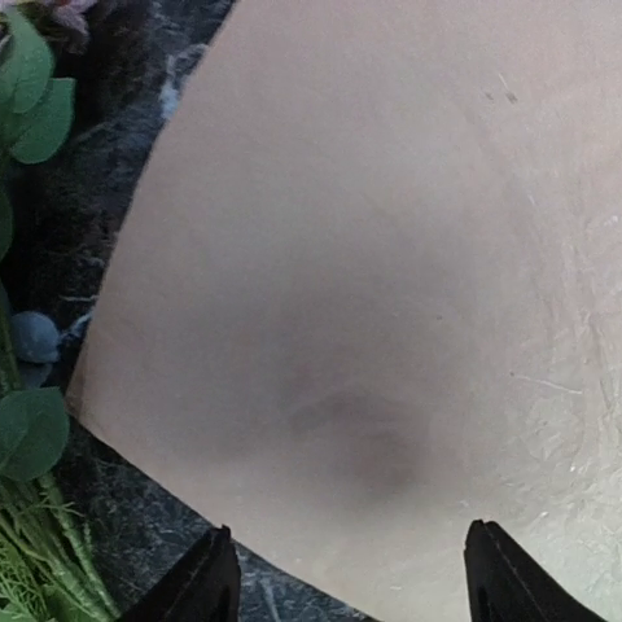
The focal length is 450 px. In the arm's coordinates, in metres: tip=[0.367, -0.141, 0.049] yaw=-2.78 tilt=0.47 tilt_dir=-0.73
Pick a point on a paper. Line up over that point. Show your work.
Paper: at (438, 279)
Spot straight below the gripper: (379, 489)
Gap right in the image: about 0.017 m
Gap up in the image: about 0.062 m
Image right, in the arm's axes = (cos(yaw), sin(yaw)) = (cos(-2.78), sin(-2.78)) = (-0.935, -0.354)
Image up, in the arm's axes = (-sin(yaw), cos(yaw)) = (0.354, -0.935)
Move = gap right * image right + gap up * image up = 0.017 * (-0.935, -0.354) + 0.062 * (0.354, -0.935) = (0.006, -0.064) m
New position = tip + move = (0.367, -0.141) + (0.006, -0.064) = (0.373, -0.205) m
Distance to move = sqrt(0.006^2 + (-0.064)^2) = 0.064 m
Lined up already (within 0.02 m)? 0.064 >= 0.02, so no
